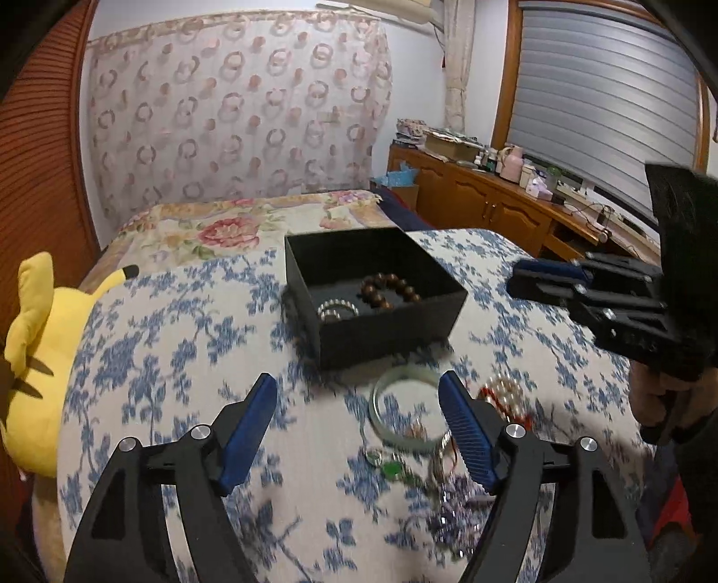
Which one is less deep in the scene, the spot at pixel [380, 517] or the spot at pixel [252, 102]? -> Comparing how far the spot at pixel [380, 517] and the spot at pixel [252, 102] are from the camera, the nearer is the spot at pixel [380, 517].
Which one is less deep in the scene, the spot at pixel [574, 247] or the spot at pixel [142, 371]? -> Comparing how far the spot at pixel [574, 247] and the spot at pixel [142, 371] are from the camera, the nearer is the spot at pixel [142, 371].
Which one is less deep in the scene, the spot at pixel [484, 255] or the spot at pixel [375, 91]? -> Comparing how far the spot at pixel [484, 255] and the spot at pixel [375, 91] are from the camera, the nearer is the spot at pixel [484, 255].
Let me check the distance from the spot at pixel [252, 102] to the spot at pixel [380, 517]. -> Straight-line distance, the spot at pixel [252, 102] to the spot at pixel [380, 517]: 2127 millimetres.
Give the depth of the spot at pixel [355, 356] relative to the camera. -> In this image, the depth of the spot at pixel [355, 356] is roughly 212 millimetres.
